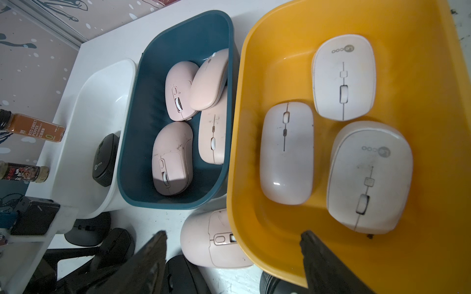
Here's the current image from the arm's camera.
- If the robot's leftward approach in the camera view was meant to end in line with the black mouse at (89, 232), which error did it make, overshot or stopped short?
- Stopped short.
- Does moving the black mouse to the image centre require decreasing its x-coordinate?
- No.
